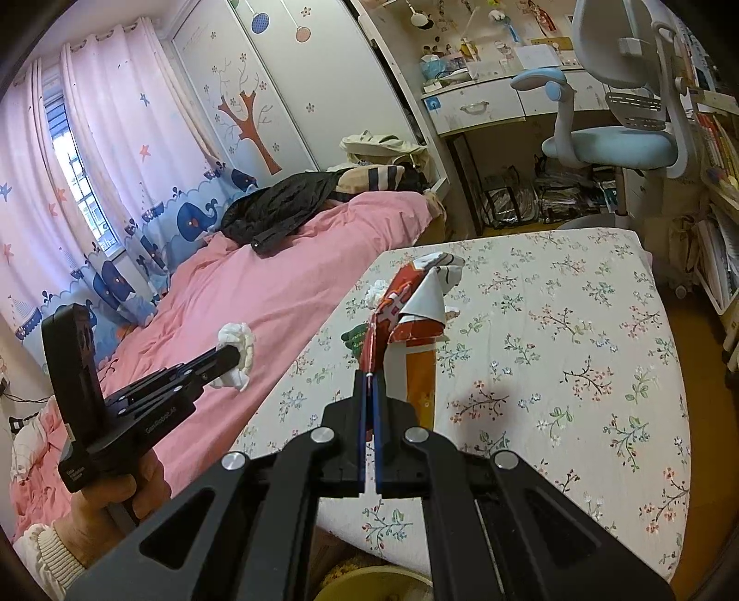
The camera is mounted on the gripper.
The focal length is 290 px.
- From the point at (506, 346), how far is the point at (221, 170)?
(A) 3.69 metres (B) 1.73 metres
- (B)
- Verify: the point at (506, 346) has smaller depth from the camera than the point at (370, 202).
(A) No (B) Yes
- (B)
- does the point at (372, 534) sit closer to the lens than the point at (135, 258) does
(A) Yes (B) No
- (A)
